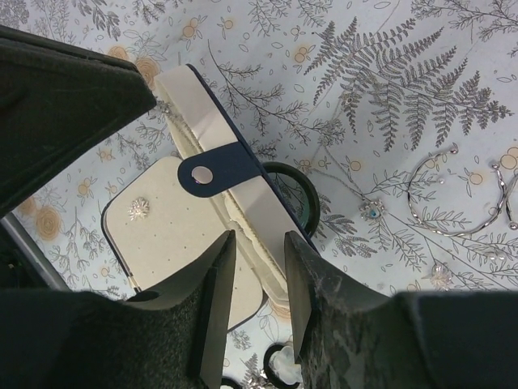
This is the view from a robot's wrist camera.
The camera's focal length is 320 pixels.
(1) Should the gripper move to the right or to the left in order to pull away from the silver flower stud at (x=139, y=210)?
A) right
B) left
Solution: A
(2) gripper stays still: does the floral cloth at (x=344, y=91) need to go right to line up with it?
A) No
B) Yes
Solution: A
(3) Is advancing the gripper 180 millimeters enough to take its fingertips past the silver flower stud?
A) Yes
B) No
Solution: A
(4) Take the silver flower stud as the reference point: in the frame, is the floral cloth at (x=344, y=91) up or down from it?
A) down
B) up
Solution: B
